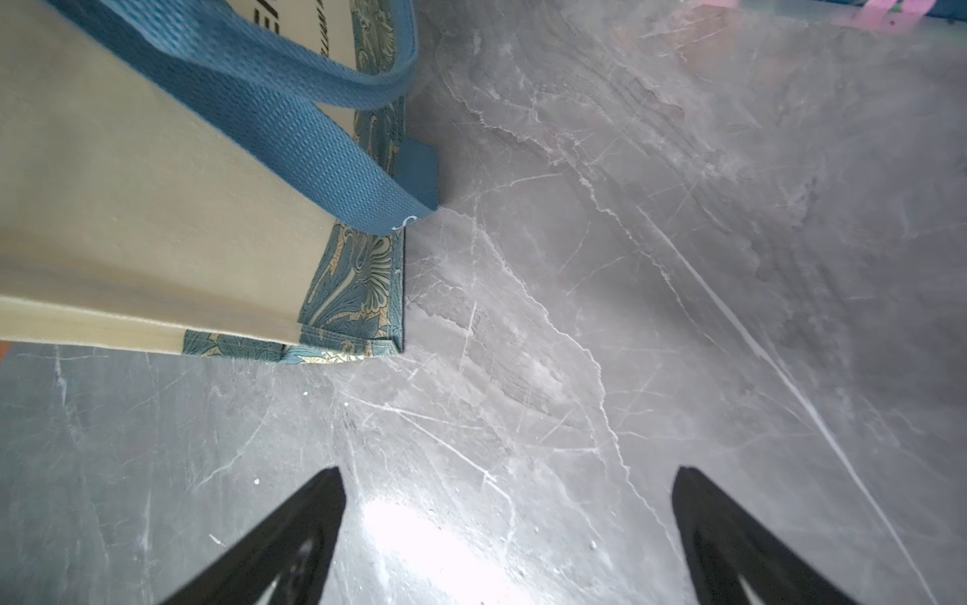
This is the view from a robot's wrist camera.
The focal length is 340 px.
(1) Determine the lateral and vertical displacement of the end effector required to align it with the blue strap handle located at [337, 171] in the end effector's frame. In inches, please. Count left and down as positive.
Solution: 2.9, -2.6
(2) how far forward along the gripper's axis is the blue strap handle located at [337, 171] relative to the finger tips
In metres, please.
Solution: 0.098
